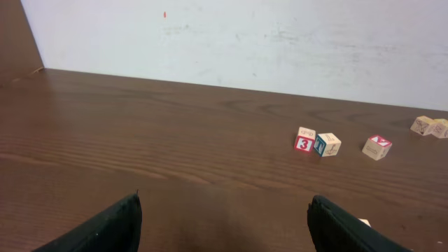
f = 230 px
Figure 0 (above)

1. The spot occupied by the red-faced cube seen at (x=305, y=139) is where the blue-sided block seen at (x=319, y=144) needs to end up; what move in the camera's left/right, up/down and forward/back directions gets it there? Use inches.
left 1.0 in, up 0.3 in and back 0.0 in
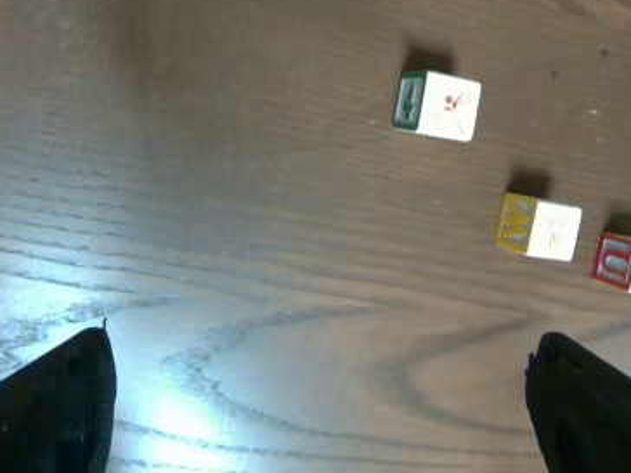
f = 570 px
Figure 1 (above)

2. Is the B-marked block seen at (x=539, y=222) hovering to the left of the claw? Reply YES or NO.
NO
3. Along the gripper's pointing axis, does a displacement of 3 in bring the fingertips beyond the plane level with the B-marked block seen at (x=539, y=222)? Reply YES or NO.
NO
